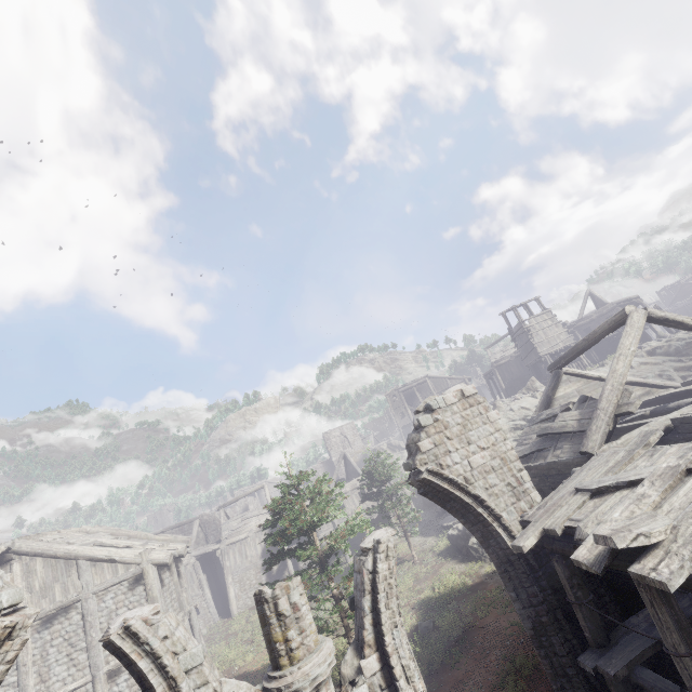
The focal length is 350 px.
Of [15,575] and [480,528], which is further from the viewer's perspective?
[15,575]

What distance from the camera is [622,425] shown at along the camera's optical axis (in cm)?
1065

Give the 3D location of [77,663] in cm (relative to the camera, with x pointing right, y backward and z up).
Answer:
(-1065, -1371, -1258)

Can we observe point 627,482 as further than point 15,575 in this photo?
No

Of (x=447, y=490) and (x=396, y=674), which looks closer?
(x=396, y=674)

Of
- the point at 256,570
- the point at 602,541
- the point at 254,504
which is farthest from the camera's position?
the point at 254,504

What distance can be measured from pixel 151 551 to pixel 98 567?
2136 mm

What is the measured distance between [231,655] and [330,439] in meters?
40.3

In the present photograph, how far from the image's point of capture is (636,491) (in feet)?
19.0

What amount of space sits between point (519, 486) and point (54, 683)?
18.9 meters

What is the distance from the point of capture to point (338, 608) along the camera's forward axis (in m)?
14.0

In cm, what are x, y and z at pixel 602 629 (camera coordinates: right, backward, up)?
(526, -709, -582)

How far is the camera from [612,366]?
32.7 ft

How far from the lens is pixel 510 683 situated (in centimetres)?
1042

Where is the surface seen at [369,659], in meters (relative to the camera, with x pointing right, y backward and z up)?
(0.45, -6.75, -6.10)

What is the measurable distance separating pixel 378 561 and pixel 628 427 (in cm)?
849

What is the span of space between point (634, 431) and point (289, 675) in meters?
9.72

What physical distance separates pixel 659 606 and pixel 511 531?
341cm

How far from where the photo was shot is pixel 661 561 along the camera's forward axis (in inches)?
169

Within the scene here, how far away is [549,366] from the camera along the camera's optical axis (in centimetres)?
1530

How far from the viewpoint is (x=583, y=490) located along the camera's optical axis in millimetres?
7090

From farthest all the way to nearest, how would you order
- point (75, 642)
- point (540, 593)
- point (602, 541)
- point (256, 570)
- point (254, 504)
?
point (254, 504), point (256, 570), point (75, 642), point (540, 593), point (602, 541)

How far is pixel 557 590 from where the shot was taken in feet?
28.0
